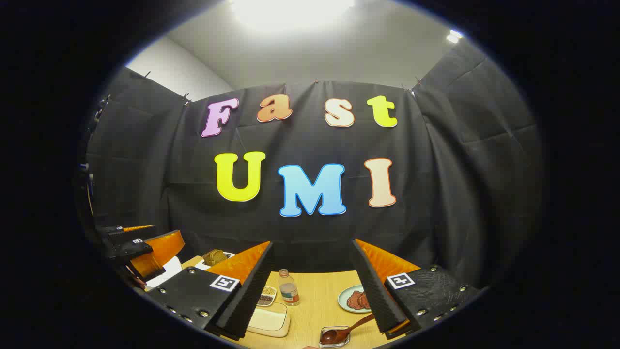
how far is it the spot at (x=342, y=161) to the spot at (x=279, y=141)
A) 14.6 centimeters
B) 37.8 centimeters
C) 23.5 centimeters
B) 37.8 centimeters
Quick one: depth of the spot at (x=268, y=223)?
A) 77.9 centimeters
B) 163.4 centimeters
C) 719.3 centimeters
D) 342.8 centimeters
A) 77.9 centimeters
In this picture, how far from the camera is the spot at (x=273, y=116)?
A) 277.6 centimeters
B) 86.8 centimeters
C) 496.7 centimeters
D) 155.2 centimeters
B) 86.8 centimeters
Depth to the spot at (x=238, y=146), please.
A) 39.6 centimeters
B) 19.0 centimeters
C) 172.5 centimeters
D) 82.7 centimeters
D) 82.7 centimeters
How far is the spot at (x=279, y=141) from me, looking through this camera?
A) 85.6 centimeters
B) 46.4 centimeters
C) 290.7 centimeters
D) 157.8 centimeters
A) 85.6 centimeters
